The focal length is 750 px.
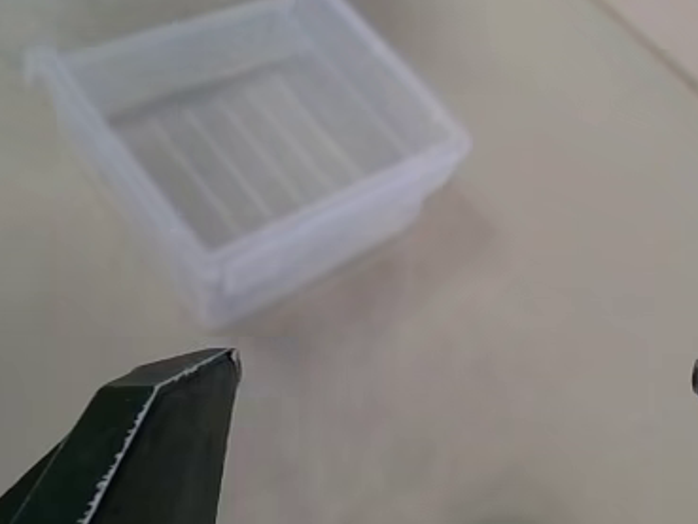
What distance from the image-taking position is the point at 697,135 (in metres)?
0.34

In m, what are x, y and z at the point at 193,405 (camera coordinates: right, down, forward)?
(-0.017, 0.016, 0.086)

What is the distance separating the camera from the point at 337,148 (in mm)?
278

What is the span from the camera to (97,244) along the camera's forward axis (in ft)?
0.77

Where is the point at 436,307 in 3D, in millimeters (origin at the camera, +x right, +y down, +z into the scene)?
(30, 16, 255)

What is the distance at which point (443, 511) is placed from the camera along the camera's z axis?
216mm

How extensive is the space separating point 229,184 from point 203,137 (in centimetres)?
2.2

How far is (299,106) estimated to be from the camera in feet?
0.94

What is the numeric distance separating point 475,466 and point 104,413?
171 mm

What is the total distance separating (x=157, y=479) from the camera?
0.07 meters

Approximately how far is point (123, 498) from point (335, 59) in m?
0.26

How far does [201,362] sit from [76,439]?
22 millimetres

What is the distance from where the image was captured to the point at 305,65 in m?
0.30

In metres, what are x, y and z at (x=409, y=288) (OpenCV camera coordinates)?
(0.021, 0.009, 0.256)

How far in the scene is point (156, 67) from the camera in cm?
26.9

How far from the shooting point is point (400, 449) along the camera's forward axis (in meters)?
0.22
